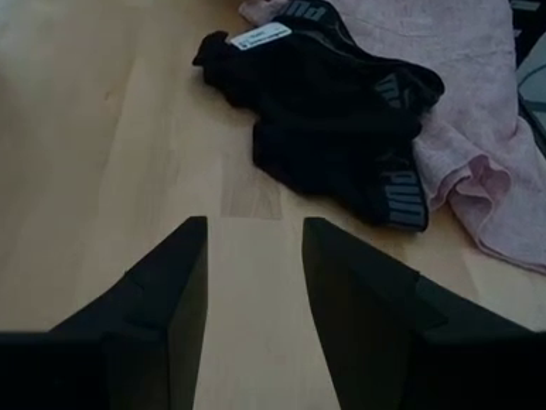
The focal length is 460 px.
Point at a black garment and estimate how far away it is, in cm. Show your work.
Pixel: (340, 113)
Edge pixels: (214, 32), (415, 165)
Size in pixels = sqrt((415 - 214)^2 + (165 - 32)^2) = 241 px
True size ≈ 19.9 cm
Distance = focal length * true size / size in pixels = 460 * 19.9 / 241 = 38.0 cm
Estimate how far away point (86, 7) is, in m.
0.48
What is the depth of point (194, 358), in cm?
8.6
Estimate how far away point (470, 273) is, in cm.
30.4
